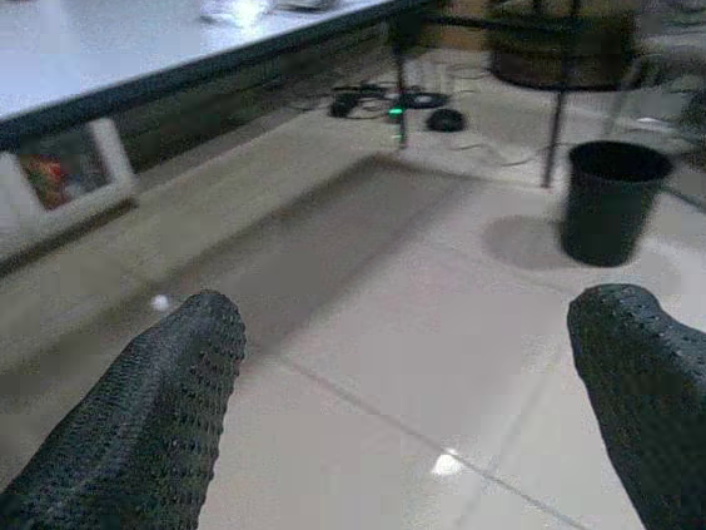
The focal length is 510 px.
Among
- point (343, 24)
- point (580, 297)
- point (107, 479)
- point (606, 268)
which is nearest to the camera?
point (107, 479)

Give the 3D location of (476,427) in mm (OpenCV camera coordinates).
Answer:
(233, 307, 953)

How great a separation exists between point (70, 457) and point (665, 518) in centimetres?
7.8

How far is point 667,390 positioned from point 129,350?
0.077 m

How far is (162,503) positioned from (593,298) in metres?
0.079

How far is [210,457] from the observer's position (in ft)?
0.280

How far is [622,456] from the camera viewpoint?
83 millimetres

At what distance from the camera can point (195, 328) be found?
0.083 metres

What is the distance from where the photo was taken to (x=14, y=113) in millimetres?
435

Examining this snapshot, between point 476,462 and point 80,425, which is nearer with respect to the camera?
point 80,425

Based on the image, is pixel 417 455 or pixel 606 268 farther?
pixel 606 268

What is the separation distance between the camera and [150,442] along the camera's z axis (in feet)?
0.210

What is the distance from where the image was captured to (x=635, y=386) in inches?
3.06

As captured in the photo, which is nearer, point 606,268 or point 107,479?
point 107,479

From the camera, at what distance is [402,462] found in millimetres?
911

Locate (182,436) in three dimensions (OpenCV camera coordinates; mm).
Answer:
(-24, 24, 73)

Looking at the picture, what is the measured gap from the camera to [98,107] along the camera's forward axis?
0.491 metres

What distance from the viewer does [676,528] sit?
0.067 meters

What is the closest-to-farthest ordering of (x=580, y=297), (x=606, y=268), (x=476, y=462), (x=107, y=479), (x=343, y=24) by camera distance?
(x=107, y=479) → (x=580, y=297) → (x=343, y=24) → (x=476, y=462) → (x=606, y=268)

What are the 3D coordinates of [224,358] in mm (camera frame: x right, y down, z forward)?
(-23, 17, 93)

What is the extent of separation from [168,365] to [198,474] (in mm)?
20

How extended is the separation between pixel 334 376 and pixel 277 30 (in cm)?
70.3
